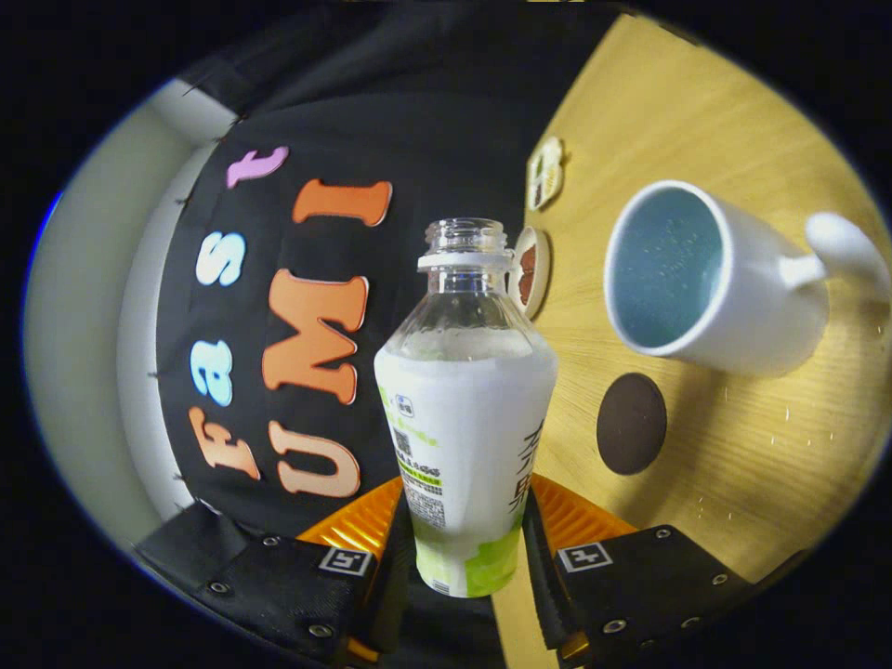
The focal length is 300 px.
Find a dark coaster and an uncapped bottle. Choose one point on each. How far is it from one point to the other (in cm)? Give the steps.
Dark coaster: at (631, 424), depth ≈ 20.6 cm
Uncapped bottle: at (465, 419), depth ≈ 8.0 cm
Gap across the image ≈ 13.8 cm
Depth gap = 20.6 - 8.0 = 12.6 cm
Distance = √(gap across the image² + depth gap²) = √(13.8² + 12.6²) = 18.7 cm
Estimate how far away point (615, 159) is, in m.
0.303
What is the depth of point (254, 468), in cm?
70.5
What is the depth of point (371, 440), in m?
0.698
